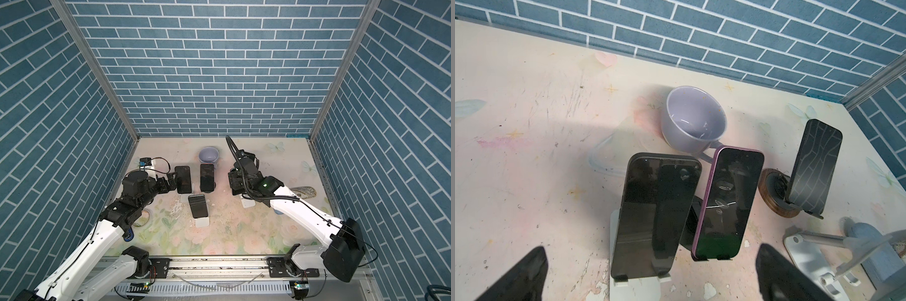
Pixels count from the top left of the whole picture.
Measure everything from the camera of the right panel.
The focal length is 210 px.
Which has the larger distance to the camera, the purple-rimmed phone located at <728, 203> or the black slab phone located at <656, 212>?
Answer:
The purple-rimmed phone lies farther out.
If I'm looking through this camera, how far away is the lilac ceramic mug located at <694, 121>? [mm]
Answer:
Around 437 mm.
